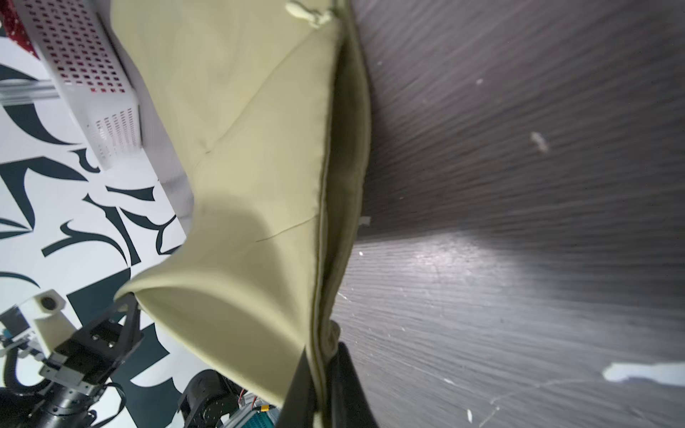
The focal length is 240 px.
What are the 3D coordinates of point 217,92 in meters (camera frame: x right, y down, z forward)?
(-0.077, -0.081, 0.168)

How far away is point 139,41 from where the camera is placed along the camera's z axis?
0.286m

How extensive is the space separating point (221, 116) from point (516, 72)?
0.174 m

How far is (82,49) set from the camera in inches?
16.15

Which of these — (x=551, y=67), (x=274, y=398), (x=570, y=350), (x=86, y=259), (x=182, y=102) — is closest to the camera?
(x=551, y=67)

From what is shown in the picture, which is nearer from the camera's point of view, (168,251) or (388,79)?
(388,79)

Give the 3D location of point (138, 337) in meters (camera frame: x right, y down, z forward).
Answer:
(-0.283, 0.170, 0.359)

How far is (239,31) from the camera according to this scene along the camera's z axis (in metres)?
0.126

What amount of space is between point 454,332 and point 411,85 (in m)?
0.106

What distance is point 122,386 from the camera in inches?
24.78

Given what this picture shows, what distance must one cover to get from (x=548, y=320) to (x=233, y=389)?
0.577 m

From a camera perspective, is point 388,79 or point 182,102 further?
point 182,102

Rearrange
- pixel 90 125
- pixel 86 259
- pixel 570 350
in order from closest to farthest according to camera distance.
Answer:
pixel 570 350 < pixel 90 125 < pixel 86 259

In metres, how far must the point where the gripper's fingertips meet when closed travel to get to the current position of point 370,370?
0.122

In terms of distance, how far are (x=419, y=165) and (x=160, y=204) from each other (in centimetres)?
85.1

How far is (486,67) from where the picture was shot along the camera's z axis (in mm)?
71

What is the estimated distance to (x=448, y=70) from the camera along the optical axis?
78mm

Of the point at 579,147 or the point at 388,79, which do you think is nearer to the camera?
the point at 579,147

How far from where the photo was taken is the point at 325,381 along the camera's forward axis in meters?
0.074

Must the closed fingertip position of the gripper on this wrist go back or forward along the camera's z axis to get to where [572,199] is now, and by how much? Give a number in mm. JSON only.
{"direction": "back", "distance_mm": 26}

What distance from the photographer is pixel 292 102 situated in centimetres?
11.0

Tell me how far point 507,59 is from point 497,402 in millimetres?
134

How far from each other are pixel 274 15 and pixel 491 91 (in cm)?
9.3

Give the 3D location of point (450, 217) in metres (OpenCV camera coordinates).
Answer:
(0.049, 0.001, 0.096)

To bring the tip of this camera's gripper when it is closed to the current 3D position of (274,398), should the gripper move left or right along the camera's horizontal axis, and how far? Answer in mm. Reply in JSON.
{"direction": "left", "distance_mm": 29}

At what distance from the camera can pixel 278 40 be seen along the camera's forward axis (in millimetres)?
108

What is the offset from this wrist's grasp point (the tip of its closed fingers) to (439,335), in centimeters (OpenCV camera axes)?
(5.9, 0.7, 3.0)
